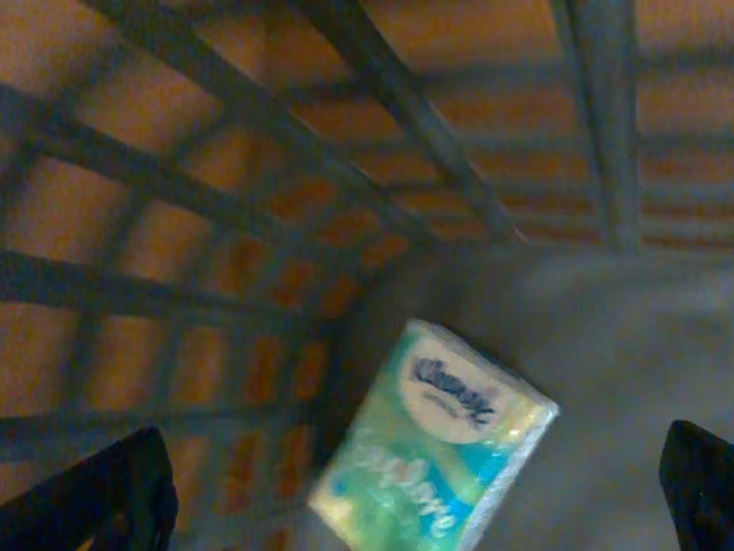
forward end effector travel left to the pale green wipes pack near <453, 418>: 4.5 cm
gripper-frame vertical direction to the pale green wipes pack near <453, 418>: down
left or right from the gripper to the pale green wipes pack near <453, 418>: right
